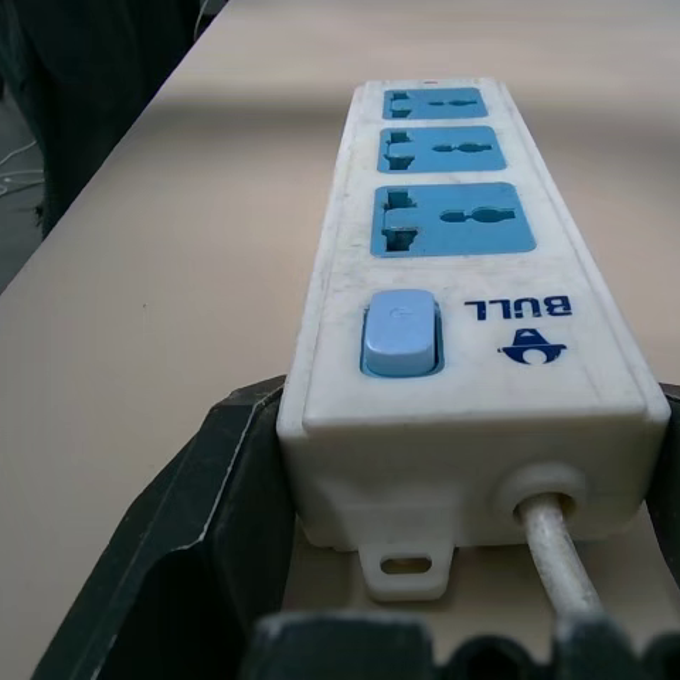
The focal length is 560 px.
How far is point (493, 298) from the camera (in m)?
0.096
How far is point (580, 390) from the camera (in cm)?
7.9
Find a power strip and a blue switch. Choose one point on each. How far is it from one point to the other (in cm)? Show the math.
Power strip: pixel (472, 378), depth ≈ 8.1 cm
Blue switch: pixel (400, 325), depth ≈ 8.6 cm
Offset across the image ≈ 1.3 cm
Depth offset = 8.6 - 8.1 = 0.5 cm
Distance = sqrt(offset across the image^2 + depth offset^2) = sqrt(1.3^2 + 0.5^2) = 1.4 cm
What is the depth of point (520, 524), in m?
0.086
